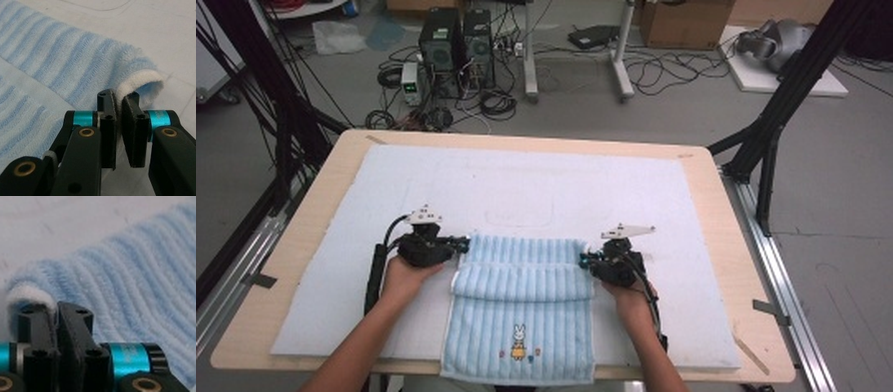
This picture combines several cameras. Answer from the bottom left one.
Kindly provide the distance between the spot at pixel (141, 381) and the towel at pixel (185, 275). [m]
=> They're about 0.106 m apart.
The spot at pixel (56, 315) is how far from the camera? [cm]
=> Close to 10.4 cm.
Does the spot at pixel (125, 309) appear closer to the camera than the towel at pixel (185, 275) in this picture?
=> yes
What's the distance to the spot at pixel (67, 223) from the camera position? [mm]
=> It's 167 mm away.
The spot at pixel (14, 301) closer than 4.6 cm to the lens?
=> no
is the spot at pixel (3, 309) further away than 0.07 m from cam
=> yes
